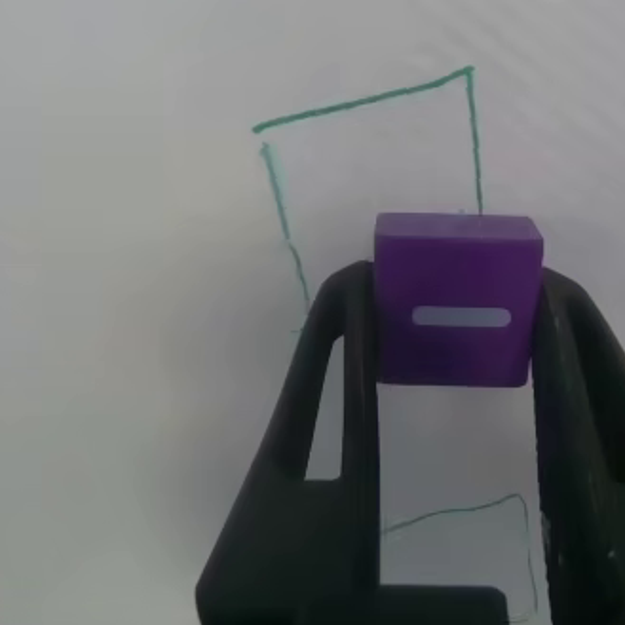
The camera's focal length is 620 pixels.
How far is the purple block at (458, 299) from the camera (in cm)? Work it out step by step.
Actual span ≈ 2.8 cm
Edge pixels: (378, 297), (537, 302)
Apparent span = √((537 − 378)² + (302 − 297)²) = 159 px
Depth = focal length × actual span / apparent span = 620 × 2.8 / 159 = 10.9 cm
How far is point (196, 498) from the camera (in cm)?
16.5
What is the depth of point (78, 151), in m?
0.127
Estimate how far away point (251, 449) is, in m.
0.160
